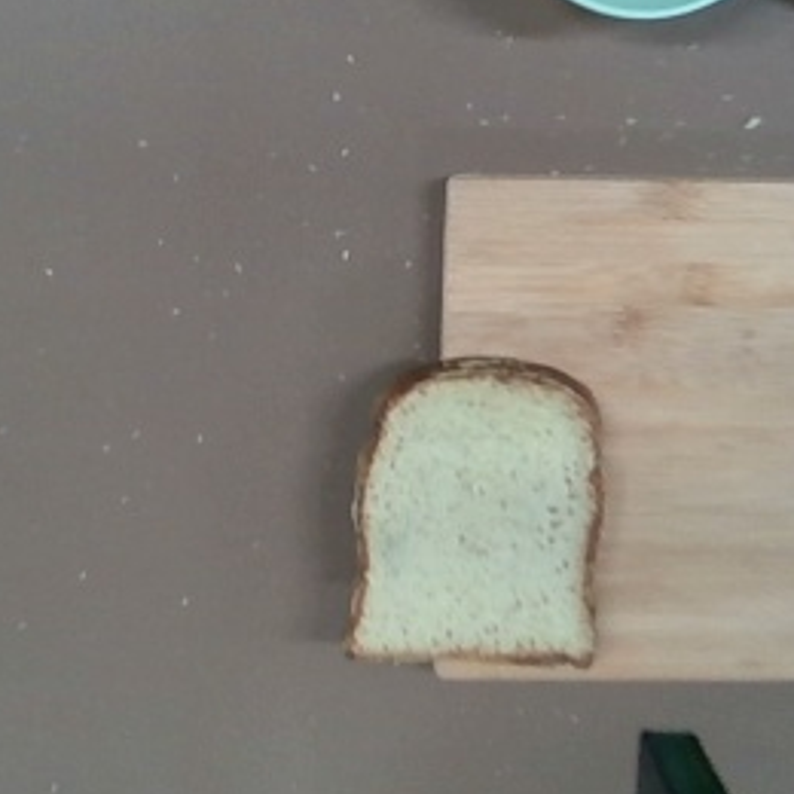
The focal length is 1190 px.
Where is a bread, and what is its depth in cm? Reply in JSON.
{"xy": [480, 459], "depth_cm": 51.5}
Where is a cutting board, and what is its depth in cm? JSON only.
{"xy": [752, 340], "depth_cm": 52.0}
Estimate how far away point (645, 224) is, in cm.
50.7
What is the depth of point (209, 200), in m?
0.518
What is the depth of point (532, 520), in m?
0.523
